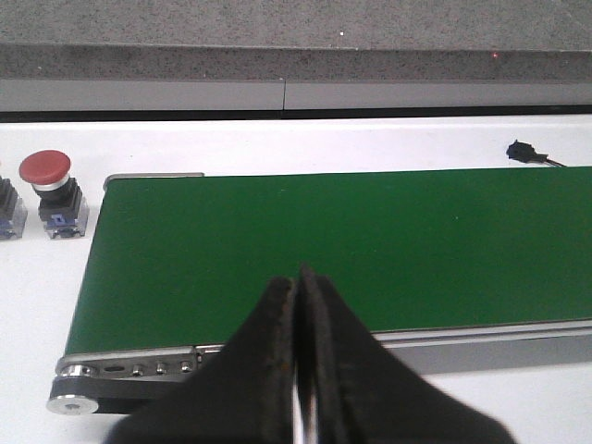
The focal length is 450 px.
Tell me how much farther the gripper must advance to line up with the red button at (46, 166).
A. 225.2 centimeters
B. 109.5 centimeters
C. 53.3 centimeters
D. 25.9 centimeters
D.
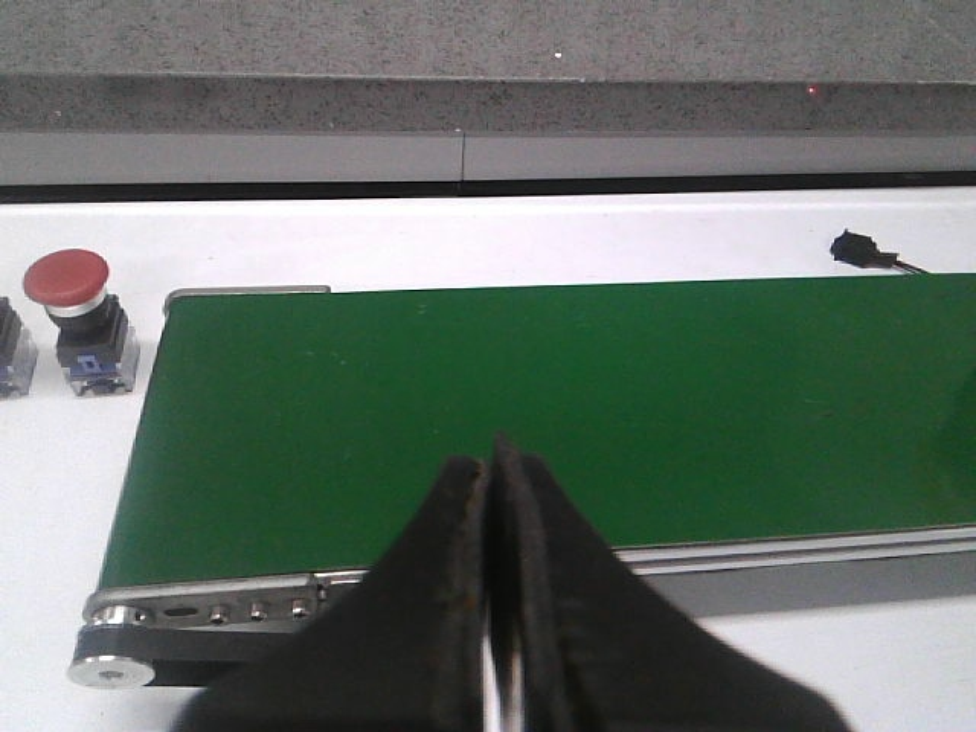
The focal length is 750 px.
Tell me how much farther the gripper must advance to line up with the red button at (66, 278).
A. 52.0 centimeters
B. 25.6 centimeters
B.
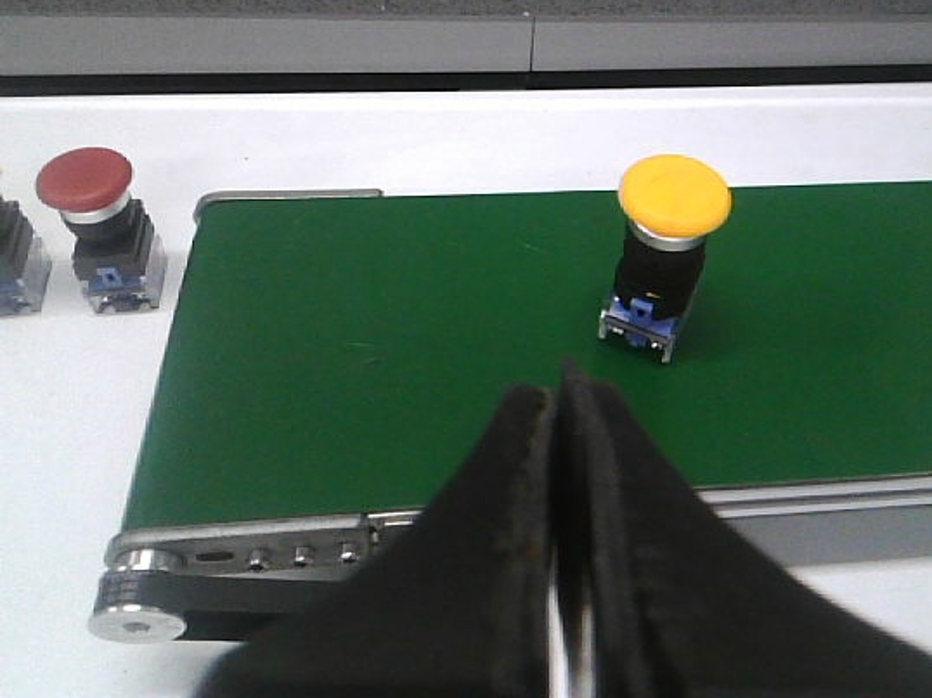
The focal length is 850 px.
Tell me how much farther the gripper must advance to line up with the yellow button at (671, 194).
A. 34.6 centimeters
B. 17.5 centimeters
B.
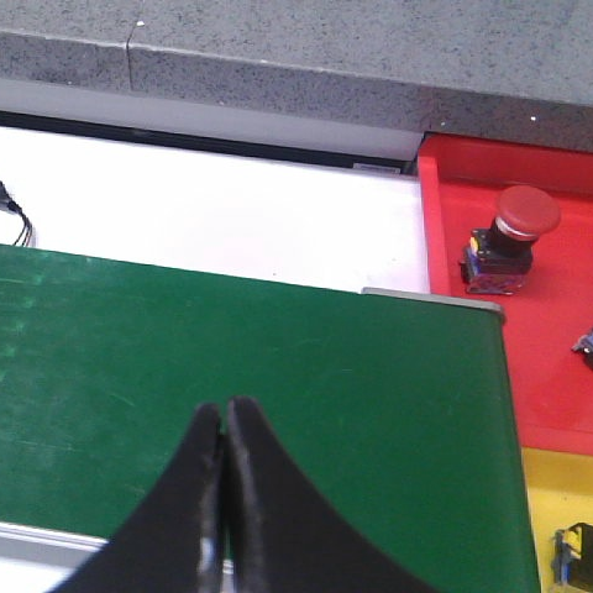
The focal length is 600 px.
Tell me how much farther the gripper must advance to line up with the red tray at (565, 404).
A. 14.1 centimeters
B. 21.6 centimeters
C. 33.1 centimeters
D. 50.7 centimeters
B.
